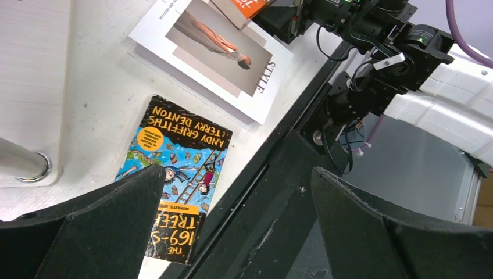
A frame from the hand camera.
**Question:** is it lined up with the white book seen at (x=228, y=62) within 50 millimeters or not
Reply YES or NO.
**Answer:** NO

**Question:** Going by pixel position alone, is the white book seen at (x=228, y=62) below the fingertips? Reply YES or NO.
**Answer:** NO

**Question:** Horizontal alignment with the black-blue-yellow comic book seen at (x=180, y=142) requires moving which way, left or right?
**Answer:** Left

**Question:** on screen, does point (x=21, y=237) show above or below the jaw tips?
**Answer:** Below

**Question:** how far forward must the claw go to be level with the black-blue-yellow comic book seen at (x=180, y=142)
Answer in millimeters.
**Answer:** 140 millimeters

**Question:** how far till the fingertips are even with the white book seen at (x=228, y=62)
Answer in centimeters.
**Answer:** 25.5 centimeters

